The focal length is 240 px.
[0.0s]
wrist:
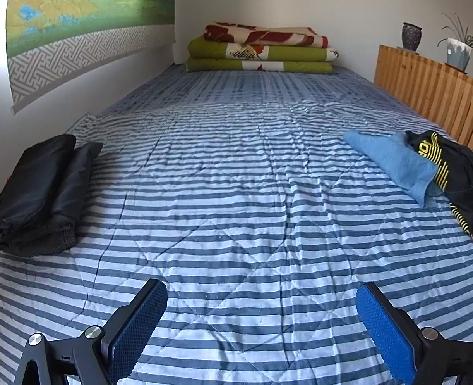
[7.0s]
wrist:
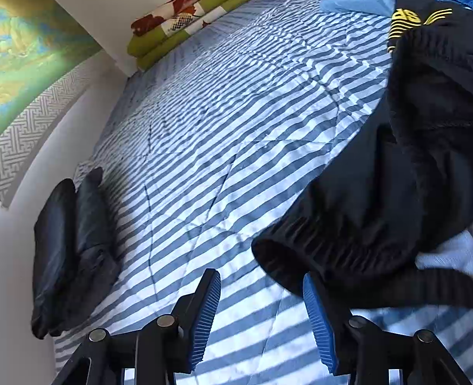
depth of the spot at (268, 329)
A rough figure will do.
Looks like 15 centimeters.
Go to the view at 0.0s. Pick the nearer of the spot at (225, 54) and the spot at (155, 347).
The spot at (155, 347), it seems.
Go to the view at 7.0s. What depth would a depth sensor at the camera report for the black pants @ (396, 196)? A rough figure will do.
Around 12 centimeters.
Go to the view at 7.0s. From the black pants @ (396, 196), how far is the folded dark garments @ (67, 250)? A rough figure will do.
Around 36 centimeters, point to point.
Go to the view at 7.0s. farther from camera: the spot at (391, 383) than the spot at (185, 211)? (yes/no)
No
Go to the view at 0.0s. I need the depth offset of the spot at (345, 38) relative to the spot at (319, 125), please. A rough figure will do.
About 84 centimeters.
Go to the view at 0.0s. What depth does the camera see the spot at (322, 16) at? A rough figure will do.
Somewhere near 136 centimeters.
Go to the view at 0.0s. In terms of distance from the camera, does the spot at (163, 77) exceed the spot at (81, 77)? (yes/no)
Yes
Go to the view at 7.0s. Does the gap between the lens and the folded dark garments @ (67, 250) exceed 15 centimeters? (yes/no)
Yes
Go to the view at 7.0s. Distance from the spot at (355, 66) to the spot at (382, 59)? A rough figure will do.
About 4 centimeters apart.
